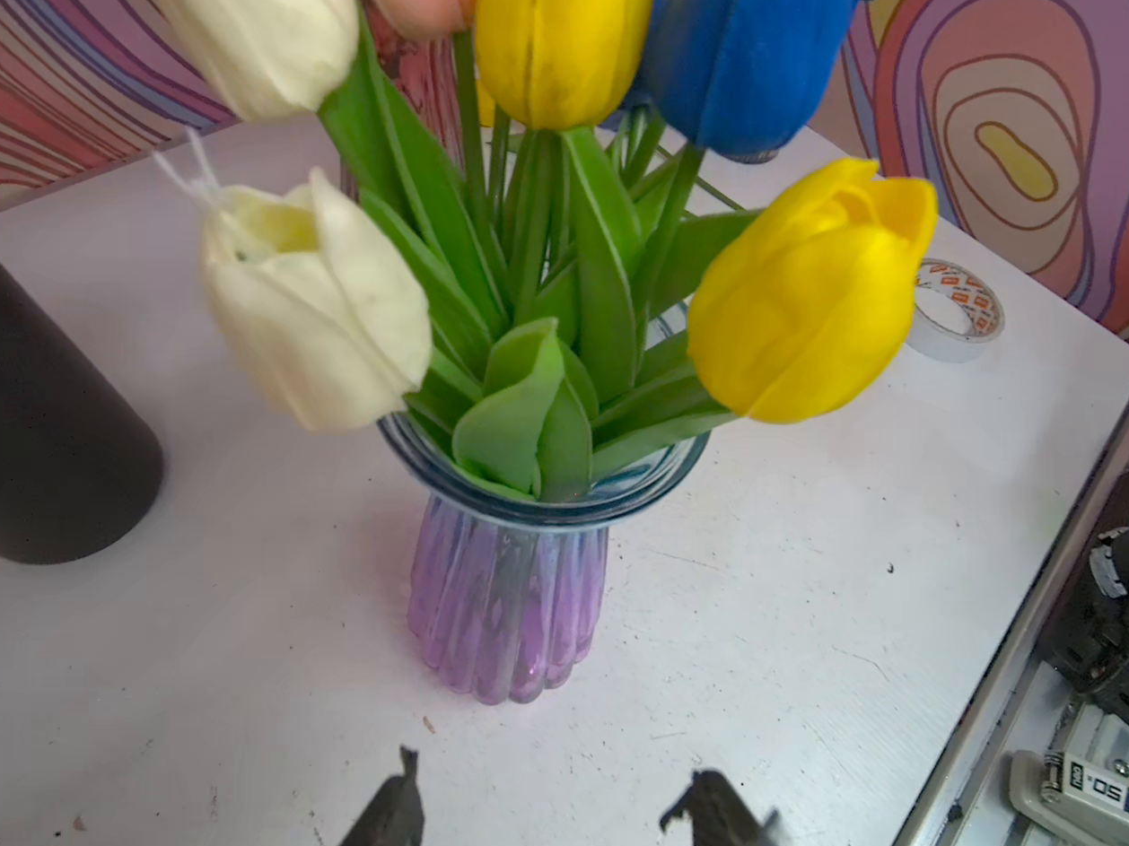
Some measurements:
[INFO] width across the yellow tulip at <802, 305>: 3.0 cm
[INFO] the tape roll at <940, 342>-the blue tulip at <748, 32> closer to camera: the blue tulip
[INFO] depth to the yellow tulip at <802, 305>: 9.3 cm
